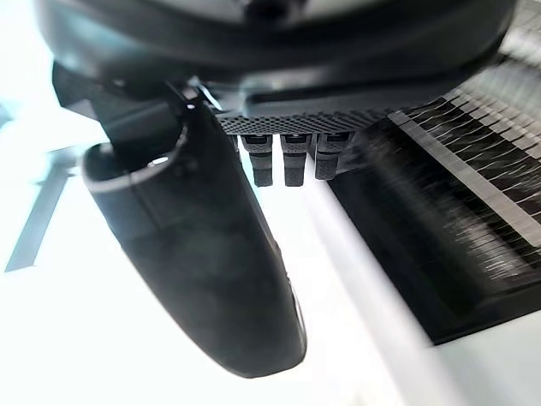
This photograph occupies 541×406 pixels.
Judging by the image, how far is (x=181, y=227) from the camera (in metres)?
0.06

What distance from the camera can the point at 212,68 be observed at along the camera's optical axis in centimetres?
4.5

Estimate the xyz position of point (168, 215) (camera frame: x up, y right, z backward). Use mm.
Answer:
(-3, -21, -53)

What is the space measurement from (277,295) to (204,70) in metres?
0.06

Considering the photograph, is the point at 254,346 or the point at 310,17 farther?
the point at 254,346

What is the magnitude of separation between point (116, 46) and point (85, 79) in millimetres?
12

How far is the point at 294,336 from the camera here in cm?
7.7

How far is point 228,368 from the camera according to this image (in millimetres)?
76

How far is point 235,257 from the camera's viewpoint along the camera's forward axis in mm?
61

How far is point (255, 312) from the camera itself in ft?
0.22

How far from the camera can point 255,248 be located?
0.06m

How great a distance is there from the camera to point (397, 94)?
0.05 metres

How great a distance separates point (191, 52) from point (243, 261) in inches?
1.71

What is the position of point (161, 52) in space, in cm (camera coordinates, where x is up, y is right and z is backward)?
(2.4, -1.8, -4.2)

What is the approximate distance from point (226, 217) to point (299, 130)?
4.2cm

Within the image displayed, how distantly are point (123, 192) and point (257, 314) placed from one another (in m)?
0.04

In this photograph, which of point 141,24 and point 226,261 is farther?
point 226,261

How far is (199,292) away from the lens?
0.205ft

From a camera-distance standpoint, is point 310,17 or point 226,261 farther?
point 226,261

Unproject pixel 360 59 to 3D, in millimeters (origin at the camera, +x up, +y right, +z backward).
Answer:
(26, 16, -46)
